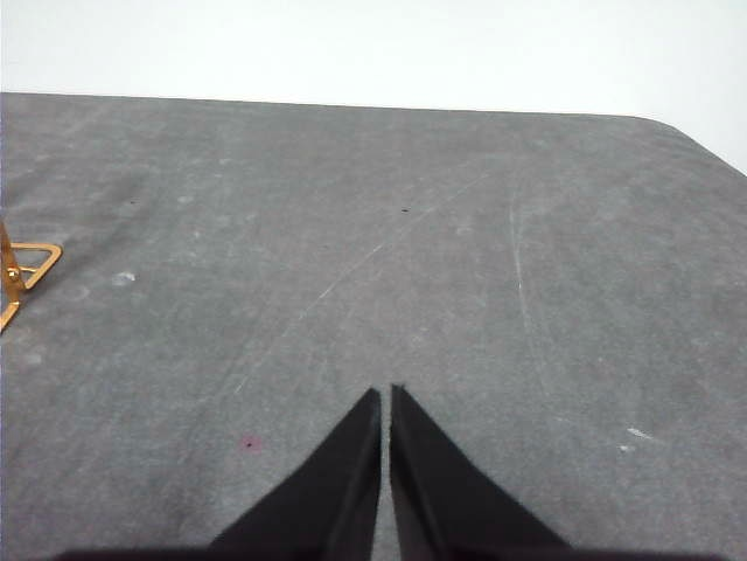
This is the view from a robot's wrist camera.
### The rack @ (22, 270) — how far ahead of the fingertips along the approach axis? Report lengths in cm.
23.1 centimeters

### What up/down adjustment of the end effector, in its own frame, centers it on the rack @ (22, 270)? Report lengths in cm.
5.2 centimeters down

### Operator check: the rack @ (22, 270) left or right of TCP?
left

